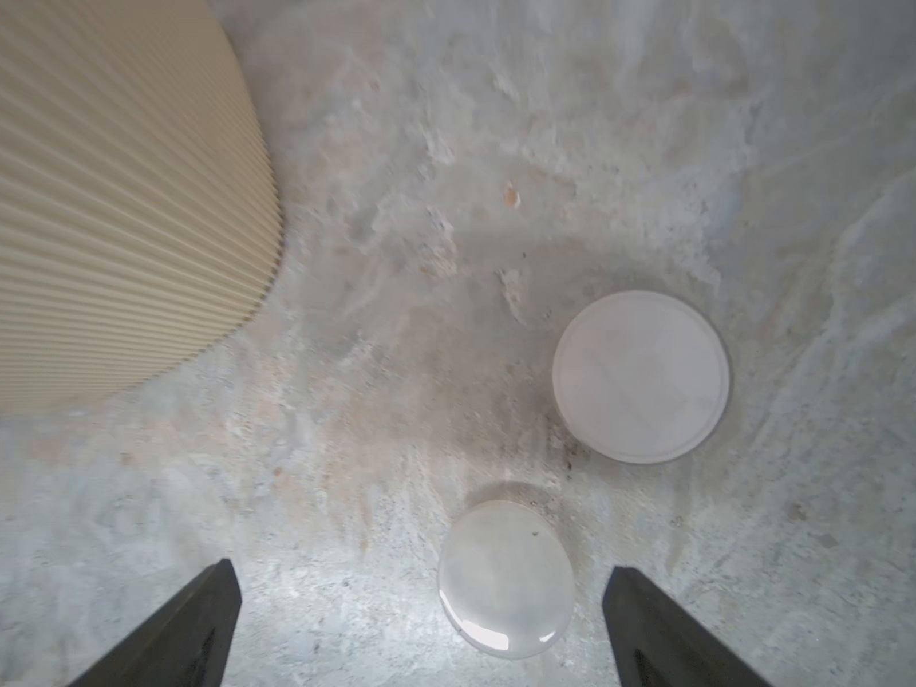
Q: If I pad the canvas so the white round lid located at (640, 376) ends up centred, which side needs no padding, right or left?
A: left
Q: For the white round lid located at (640, 376) to stay on its side of the gripper but get farther away, must it move right or left in the camera's view?
A: right
